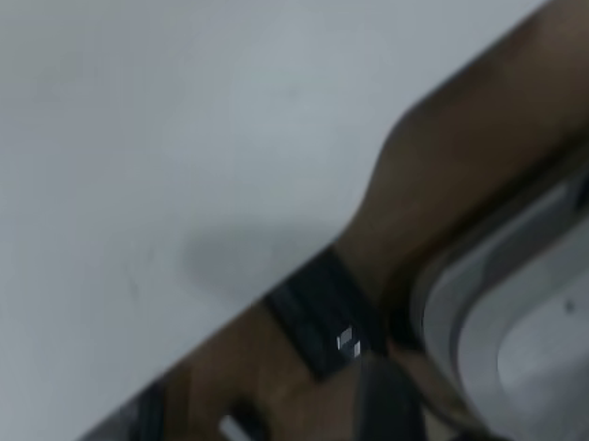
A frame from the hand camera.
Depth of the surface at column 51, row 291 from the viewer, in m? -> 0.371
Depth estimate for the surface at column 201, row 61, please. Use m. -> 0.365
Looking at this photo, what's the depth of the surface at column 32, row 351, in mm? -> 373
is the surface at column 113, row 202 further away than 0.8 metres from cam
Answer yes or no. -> No
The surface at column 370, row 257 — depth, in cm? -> 83.9
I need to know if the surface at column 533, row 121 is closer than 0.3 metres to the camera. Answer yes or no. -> No
